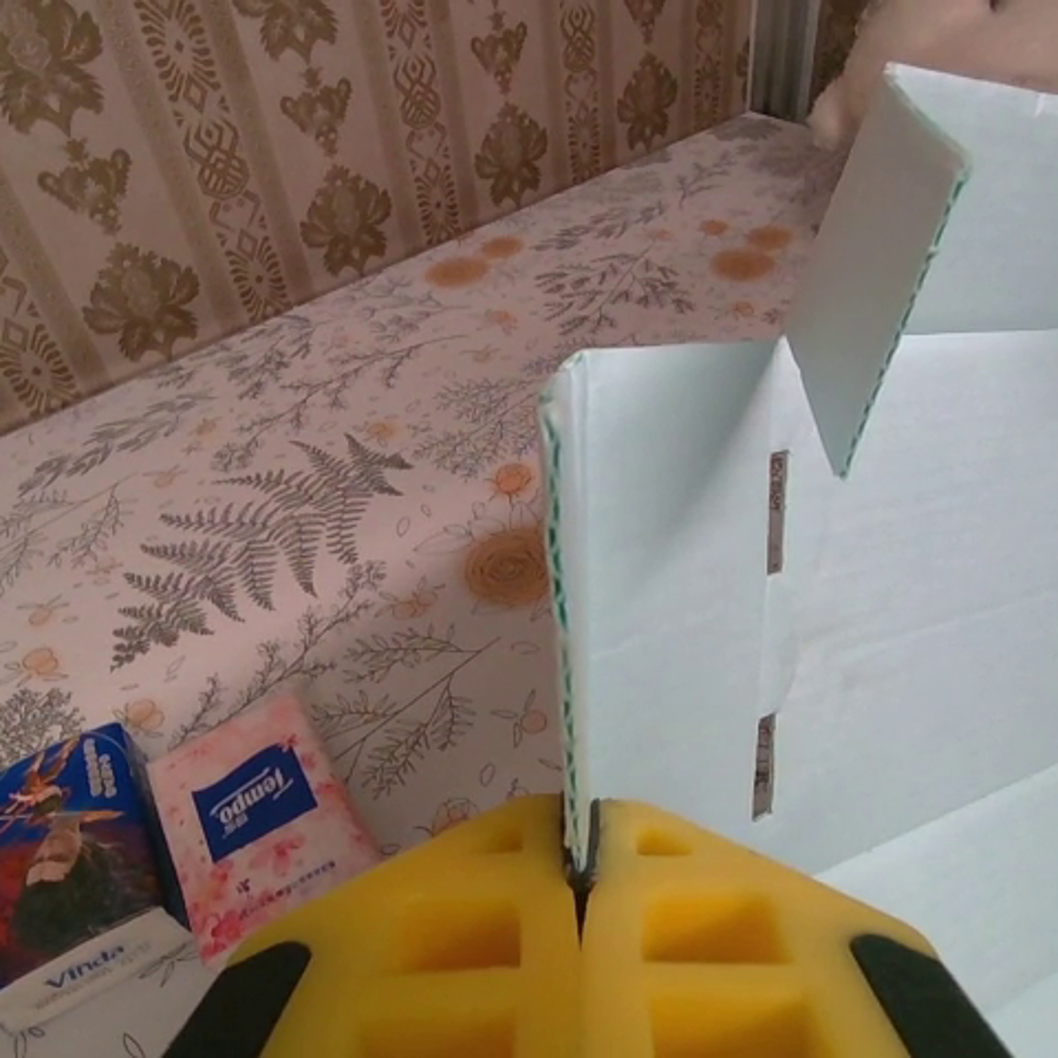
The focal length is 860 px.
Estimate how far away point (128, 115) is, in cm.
45.5
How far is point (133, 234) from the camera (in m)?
0.486
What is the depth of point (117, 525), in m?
0.399
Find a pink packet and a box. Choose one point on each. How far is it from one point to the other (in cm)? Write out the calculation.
Pink packet: at (263, 832), depth: about 25.4 cm
Box: at (67, 882), depth: about 24.6 cm
Offset in the image plane: about 5.6 cm
Depth offset = 25.4 - 24.6 = 0.8 cm
Total distance = sqrt(offset in the image plane^2 + depth offset^2) = sqrt(5.6^2 + 0.8^2) = 5.7 cm
